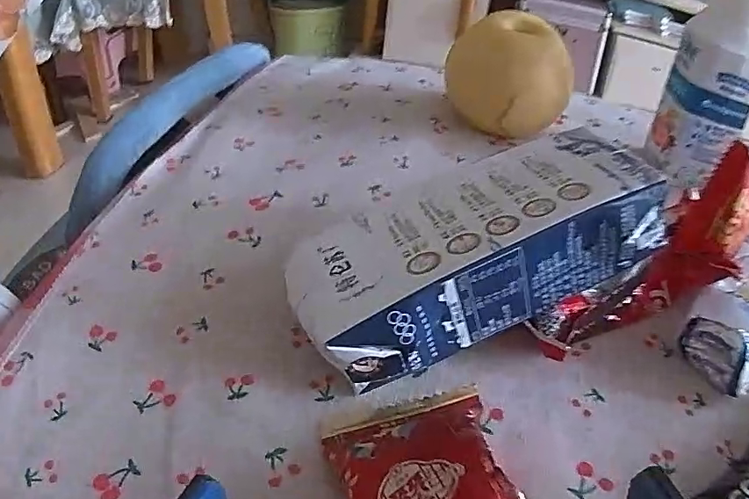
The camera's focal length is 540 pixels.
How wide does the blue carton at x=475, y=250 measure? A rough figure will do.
6 cm
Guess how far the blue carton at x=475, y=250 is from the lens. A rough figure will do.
16 cm
